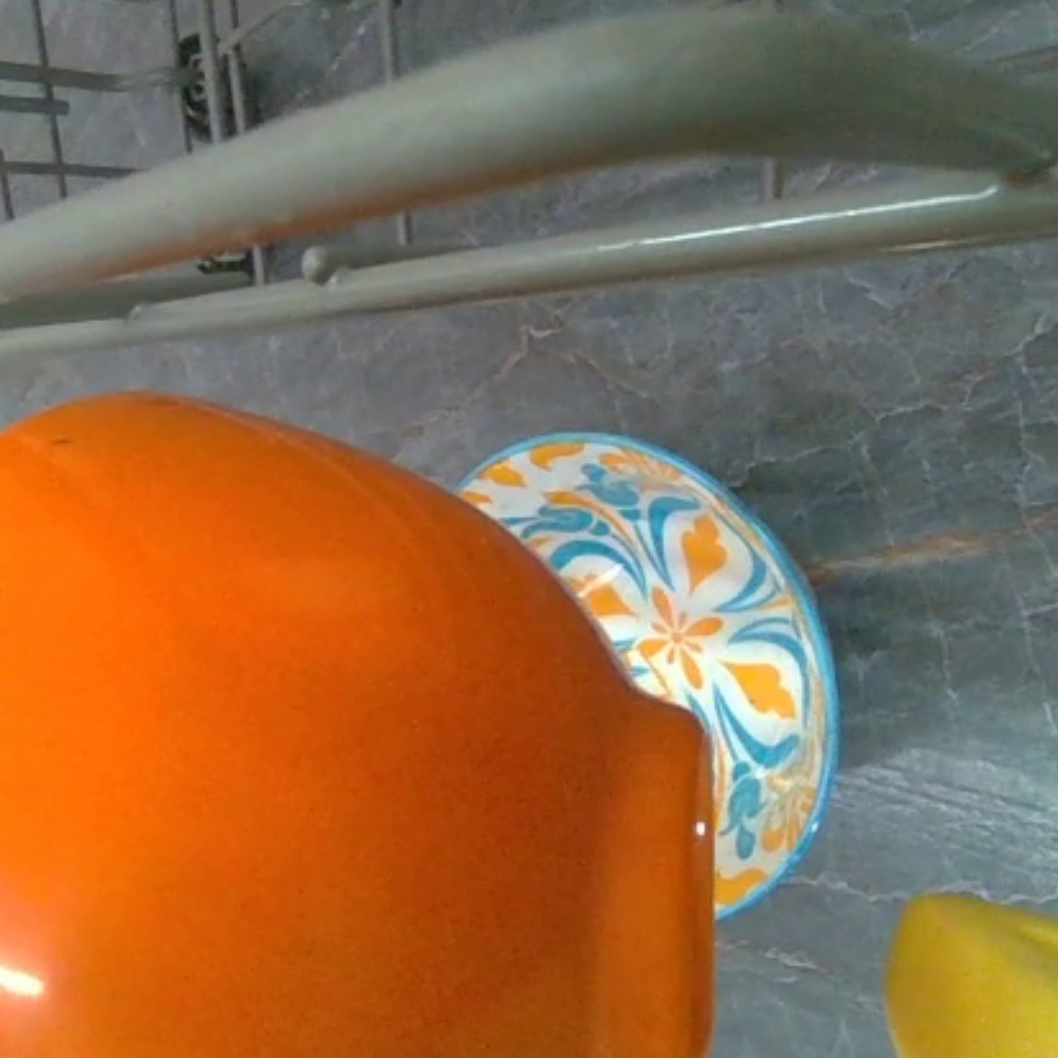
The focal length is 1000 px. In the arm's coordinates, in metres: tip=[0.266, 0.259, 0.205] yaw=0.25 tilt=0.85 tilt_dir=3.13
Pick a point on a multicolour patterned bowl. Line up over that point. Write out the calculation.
Multicolour patterned bowl: pixel (690, 587)
Spot straight below the gripper: (1043, 579)
Gap right in the image ≈ -0.078 m
Gap up in the image ≈ -0.015 m
Image right, in the arm's axes = (cos(yaw), sin(yaw)) = (cos(0.25), sin(0.25)) = (0.969, 0.247)
Image up, in the arm's axes = (-sin(yaw), cos(yaw)) = (-0.247, 0.969)
Move = gap right × image right + gap up × image up = -0.078 × (0.969, 0.247) + (-0.015) × (-0.247, 0.969) = (-0.072, -0.034) m
Goal = tip + move = (0.266, 0.259) + (-0.072, -0.034) = (0.194, 0.225) m
Distance to move = √((-0.072)² + (-0.034)²) = 0.080 m
Already lined up (within 0.02 m)? 0.080 ≥ 0.02, so no
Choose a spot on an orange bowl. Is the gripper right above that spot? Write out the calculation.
Orange bowl: pixel (195, 821)
Spot straight below the gripper: (1043, 579)
Gap right in the image ≈ 0.013 m (measured parallel to the ground, though from here the point appears left of the landing spot)
Gap up in the image ≈ 0.029 m (measured parallel to the ground, though from here the point appears below the landing spot)
Image right, in the arm's axes = (cos(yaw), sin(yaw)) = (cos(0.25), sin(0.25)) = (0.969, 0.247)
Image up, in the arm's axes = (-sin(yaw), cos(yaw)) = (-0.247, 0.969)
Move = gap right × image right + gap up × image up = 0.013 × (0.969, 0.247) + 0.029 × (-0.247, 0.969) = (0.005, 0.031) m
Goal = tip + move = (0.266, 0.259) + (0.005, 0.031) = (0.271, 0.290) m
Distance to move = √(0.005² + 0.031²) = 0.031 m
Lined up (within 0.02 m)? 0.031 ≥ 0.02, so no
